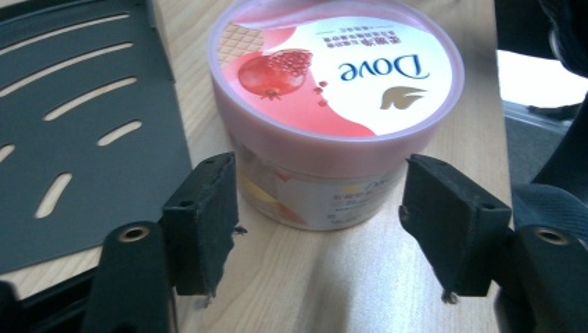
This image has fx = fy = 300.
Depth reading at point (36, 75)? 19.5 cm.
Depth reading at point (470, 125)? 19.5 cm.
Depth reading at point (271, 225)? 14.7 cm.
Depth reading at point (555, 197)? 21.0 cm.
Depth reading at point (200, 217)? 6.9 cm.
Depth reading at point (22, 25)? 22.1 cm.
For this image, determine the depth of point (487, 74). 22.7 cm.
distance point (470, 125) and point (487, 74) 6.3 cm.
